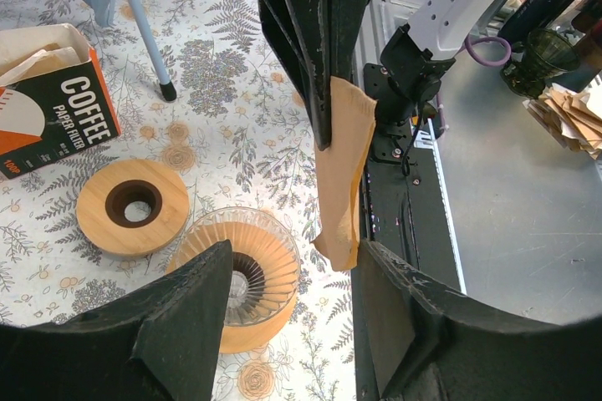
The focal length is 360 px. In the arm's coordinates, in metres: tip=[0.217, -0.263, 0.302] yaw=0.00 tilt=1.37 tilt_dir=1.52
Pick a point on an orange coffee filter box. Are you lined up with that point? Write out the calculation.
Orange coffee filter box: pixel (27, 96)
Going straight down, the gripper lands at: (253, 326)
Offset right in the image ≈ -0.234 m
Offset up in the image ≈ 0.202 m
Image right, in the arm's axes = (cos(yaw), sin(yaw)) = (cos(0.00), sin(0.00)) = (1.000, 0.000)
Image up, in the arm's axes = (-sin(yaw), cos(yaw)) = (0.000, 1.000)
Move = offset right · image right + offset up · image up = -0.234 · (1.000, 0.000) + 0.202 · (0.000, 1.000) = (-0.234, 0.202) m
Goal = tip + move = (0.217, -0.263) + (-0.234, 0.202) = (-0.017, -0.061) m
Distance to move = √((-0.234)² + 0.202²) = 0.309 m
Lined up (within 0.02 m)? 0.309 ≥ 0.02, so no
